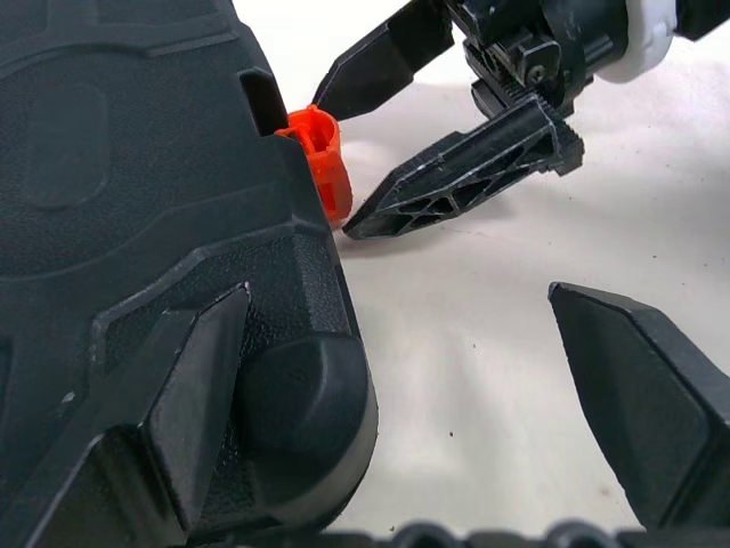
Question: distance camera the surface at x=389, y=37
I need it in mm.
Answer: approximately 185 mm

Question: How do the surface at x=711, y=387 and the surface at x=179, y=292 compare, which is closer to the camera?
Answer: the surface at x=711, y=387

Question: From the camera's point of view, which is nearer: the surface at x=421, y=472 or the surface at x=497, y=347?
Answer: the surface at x=421, y=472

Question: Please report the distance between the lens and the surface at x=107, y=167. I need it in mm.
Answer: approximately 125 mm

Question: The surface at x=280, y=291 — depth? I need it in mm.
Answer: approximately 101 mm

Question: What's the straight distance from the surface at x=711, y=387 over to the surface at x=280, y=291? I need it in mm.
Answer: approximately 80 mm

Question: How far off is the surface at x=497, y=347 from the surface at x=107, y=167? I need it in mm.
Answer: approximately 143 mm

